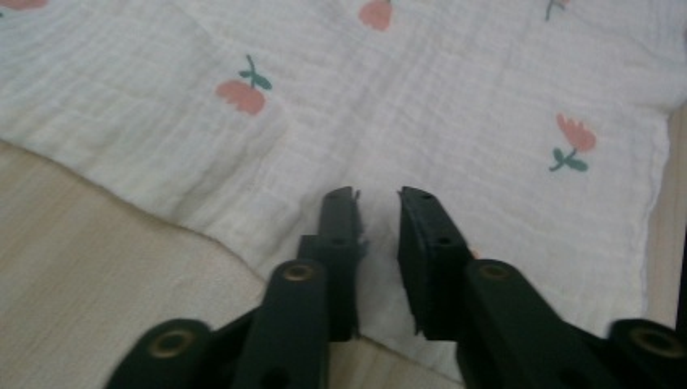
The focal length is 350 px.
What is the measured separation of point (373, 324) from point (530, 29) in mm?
152

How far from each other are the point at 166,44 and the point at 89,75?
29 millimetres

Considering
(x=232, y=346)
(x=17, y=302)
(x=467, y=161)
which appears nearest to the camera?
(x=232, y=346)

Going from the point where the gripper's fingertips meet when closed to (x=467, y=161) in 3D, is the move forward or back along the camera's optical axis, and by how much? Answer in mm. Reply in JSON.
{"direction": "forward", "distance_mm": 18}

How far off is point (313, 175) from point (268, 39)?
0.06 m

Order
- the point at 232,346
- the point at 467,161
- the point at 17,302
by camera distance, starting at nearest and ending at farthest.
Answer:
the point at 232,346 → the point at 17,302 → the point at 467,161

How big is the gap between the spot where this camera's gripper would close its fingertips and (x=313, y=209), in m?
0.02

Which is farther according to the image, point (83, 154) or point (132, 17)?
point (132, 17)

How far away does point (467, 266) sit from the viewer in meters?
0.07

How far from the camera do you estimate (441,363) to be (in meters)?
0.10

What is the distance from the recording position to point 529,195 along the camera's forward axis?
129 millimetres

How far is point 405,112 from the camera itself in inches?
5.33

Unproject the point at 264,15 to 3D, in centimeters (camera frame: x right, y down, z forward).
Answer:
(-3.2, -7.4, 14.5)

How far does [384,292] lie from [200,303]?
5.4 cm

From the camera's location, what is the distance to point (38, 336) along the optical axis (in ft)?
0.31

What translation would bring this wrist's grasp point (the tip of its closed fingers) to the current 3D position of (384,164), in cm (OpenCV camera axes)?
(0.5, -1.7, 1.4)

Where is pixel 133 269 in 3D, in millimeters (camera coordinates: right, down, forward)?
(-61, 22, 103)

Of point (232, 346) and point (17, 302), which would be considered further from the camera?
point (17, 302)

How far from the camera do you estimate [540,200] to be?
0.13 m

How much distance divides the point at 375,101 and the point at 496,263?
3.30 inches

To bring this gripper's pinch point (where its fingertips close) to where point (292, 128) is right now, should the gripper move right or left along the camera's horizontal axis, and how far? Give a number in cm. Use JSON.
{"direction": "left", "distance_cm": 2.9}

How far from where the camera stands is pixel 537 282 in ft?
0.38

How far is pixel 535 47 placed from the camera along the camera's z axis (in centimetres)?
15.9

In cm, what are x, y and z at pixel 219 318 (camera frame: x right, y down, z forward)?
(-3.5, 3.6, 10.1)

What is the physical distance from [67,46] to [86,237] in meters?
0.08

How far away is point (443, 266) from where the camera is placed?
0.238 ft

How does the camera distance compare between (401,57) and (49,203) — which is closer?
(49,203)
